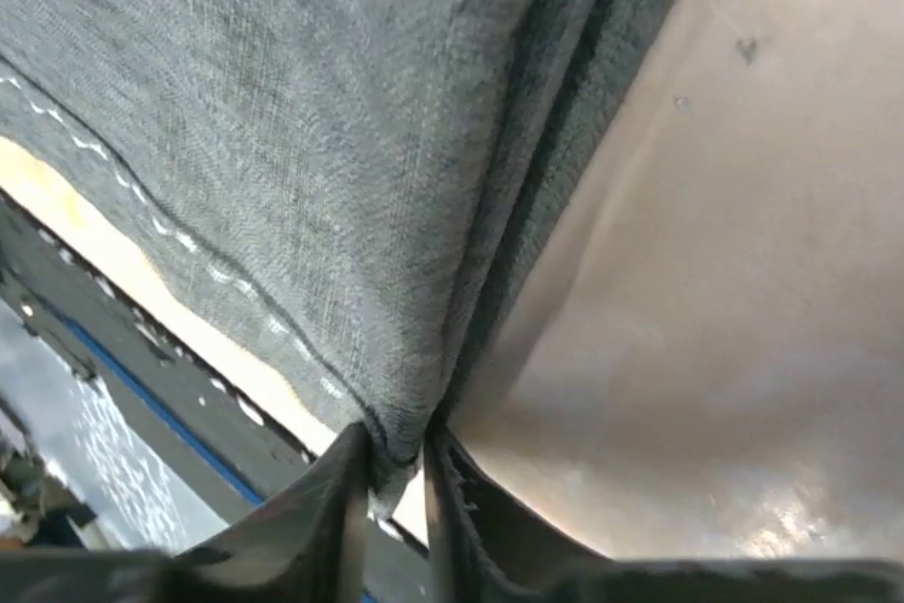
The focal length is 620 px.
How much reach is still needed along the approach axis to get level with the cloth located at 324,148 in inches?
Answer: 0.8 inches
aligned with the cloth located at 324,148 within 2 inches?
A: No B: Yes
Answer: A
